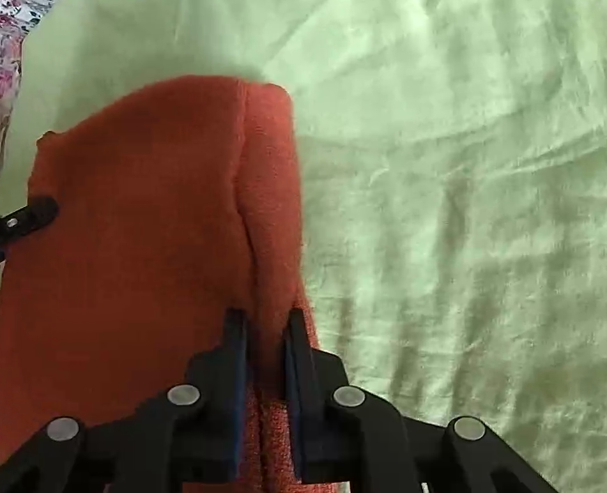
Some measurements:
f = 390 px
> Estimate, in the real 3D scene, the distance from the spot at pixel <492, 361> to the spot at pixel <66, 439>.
0.112m
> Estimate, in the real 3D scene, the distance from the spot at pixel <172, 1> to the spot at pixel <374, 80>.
0.155m
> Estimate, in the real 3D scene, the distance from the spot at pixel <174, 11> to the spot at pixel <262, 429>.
0.226m
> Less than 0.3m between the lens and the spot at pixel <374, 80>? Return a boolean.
True
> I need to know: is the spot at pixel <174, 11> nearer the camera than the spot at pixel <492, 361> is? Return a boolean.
False
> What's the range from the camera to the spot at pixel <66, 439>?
0.060m
